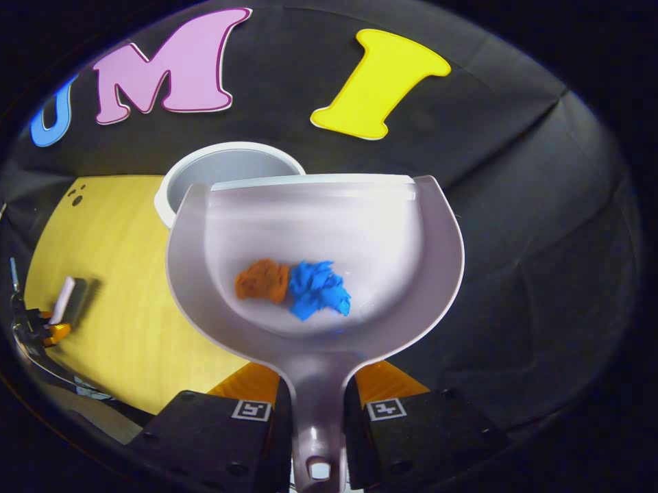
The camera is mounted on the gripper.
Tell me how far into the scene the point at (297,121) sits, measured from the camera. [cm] Its depth is about 34.5 cm.
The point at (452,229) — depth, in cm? The depth is 14.8 cm.
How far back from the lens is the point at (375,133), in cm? It's about 36.9 cm away.
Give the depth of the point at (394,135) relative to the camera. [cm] It's roughly 37.0 cm from the lens.
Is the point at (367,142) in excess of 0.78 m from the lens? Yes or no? No
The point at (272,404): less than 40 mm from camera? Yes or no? No
